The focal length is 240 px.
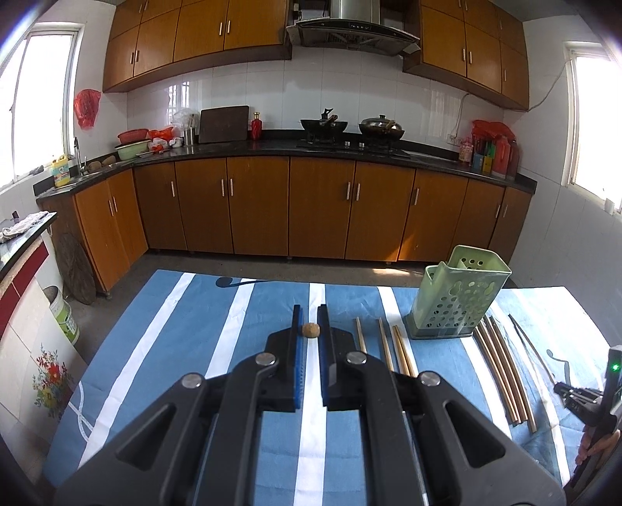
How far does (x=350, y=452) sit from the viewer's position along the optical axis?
0.625 ft

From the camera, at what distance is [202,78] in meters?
1.438

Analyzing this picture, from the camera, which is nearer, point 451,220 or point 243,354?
point 243,354

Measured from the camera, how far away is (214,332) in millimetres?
330

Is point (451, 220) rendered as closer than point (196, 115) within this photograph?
Yes

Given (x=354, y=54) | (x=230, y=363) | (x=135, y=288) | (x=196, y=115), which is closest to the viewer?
(x=230, y=363)

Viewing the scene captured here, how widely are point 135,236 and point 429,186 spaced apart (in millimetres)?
2052

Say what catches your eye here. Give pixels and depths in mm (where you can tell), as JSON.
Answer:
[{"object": "blue striped tablecloth", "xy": [175, 331], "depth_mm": 319}, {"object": "green perforated utensil holder", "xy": [459, 296], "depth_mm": 286}, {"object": "chopstick seen end-on", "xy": [311, 330]}]

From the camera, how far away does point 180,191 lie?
1364 mm

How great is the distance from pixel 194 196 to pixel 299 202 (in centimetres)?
68.0

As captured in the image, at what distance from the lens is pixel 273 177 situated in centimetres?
132.8

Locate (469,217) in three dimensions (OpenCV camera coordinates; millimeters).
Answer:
(1126, -258, 1405)

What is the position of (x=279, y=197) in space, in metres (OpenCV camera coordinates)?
(-0.184, -0.334, 1.393)

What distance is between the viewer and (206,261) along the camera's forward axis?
1.592 metres

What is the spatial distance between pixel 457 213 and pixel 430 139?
2.379 feet

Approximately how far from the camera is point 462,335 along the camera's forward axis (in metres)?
0.335

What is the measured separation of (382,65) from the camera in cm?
137.7

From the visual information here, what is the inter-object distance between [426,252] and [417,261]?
9.2 cm
